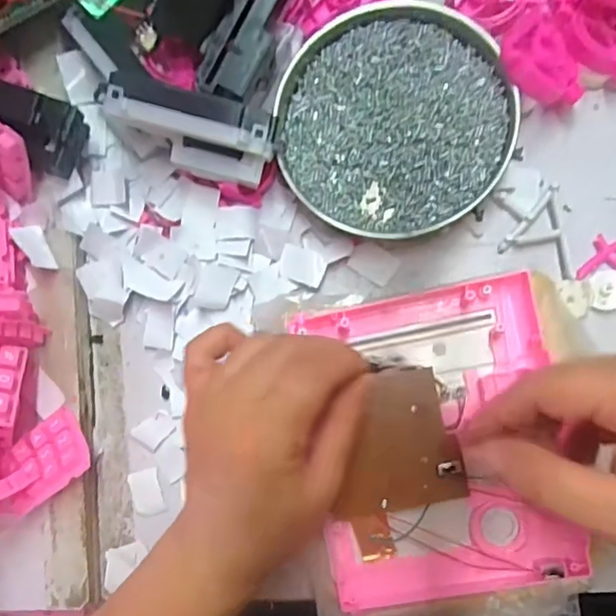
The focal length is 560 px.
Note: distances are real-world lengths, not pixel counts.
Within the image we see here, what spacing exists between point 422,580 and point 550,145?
26.8cm

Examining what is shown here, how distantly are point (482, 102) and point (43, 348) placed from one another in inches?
12.00

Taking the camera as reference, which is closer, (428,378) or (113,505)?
(428,378)

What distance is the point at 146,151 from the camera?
376 millimetres

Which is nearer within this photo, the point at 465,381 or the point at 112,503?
the point at 465,381

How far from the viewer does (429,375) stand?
30.5 centimetres

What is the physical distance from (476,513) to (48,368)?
0.278m

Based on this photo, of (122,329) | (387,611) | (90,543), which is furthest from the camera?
(122,329)

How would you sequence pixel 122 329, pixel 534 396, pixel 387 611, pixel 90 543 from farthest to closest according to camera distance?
pixel 122 329, pixel 90 543, pixel 387 611, pixel 534 396

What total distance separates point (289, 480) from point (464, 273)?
0.611ft

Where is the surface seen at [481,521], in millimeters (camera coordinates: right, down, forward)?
(96, 119, 294)

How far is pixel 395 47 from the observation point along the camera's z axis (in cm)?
37.0

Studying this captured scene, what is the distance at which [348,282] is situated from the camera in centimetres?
35.8

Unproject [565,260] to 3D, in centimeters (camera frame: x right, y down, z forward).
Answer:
(15.1, -2.3, 34.2)

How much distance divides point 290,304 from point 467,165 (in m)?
0.129

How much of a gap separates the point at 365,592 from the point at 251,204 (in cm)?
24.2

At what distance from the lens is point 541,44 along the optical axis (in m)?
0.348

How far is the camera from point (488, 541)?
0.289 metres

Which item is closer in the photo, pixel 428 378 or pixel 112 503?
pixel 428 378

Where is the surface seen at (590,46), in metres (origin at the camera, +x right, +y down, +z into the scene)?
(0.159, -0.141, 0.351)

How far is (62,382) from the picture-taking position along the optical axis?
35.4cm

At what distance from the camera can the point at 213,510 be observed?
0.246 m

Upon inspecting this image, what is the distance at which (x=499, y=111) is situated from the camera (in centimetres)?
34.6
